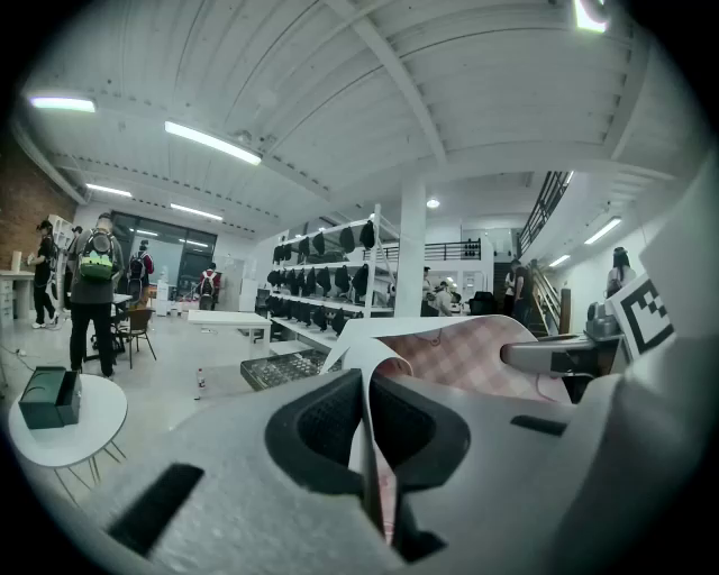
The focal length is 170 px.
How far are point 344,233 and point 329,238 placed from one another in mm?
631

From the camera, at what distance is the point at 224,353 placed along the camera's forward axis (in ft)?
7.051

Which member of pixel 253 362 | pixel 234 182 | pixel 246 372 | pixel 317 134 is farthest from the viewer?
pixel 234 182

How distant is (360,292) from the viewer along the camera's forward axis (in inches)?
56.70

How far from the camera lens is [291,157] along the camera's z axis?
6.170ft

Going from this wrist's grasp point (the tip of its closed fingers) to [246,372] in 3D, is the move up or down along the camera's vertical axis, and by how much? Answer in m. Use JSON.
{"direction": "down", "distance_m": 0.407}

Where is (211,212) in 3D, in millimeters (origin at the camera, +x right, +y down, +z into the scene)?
(-3182, -1588, 2841)

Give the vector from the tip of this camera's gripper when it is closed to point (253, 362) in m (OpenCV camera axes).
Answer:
(-0.635, 0.410, 0.763)

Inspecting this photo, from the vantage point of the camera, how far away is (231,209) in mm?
3086

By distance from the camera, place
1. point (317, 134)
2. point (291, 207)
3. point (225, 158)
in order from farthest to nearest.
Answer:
1. point (291, 207)
2. point (225, 158)
3. point (317, 134)

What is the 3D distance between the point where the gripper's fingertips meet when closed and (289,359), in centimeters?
110.4

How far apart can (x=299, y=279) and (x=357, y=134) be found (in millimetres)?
1814

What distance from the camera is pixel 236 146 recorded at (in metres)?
1.211

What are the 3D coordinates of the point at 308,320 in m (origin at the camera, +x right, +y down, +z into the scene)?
(-0.550, 0.394, 1.822)

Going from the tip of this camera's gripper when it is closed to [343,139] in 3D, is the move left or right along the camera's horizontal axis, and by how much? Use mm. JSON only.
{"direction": "left", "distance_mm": 174}

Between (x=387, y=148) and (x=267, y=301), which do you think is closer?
(x=387, y=148)

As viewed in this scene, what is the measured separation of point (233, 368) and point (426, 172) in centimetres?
340.7

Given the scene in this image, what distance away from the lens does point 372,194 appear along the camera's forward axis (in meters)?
2.315

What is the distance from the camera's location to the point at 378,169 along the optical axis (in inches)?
80.18

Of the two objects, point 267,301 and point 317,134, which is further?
point 267,301

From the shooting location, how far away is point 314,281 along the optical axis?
73.40 inches

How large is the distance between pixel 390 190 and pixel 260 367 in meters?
2.496

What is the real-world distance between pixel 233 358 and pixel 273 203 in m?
3.053

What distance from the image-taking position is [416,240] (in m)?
1.677

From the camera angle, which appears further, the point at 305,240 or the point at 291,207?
the point at 291,207

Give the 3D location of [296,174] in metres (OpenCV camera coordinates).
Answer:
(-0.902, -1.624, 2.136)

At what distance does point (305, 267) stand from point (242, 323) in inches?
37.62
